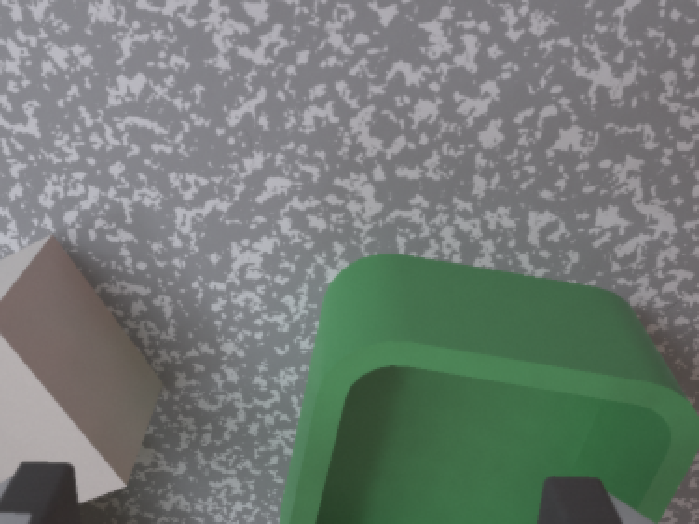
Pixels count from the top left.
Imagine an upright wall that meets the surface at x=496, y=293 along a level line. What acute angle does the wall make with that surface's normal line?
90 degrees
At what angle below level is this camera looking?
61 degrees
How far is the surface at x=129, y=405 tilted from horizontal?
90 degrees
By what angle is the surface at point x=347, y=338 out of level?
90 degrees
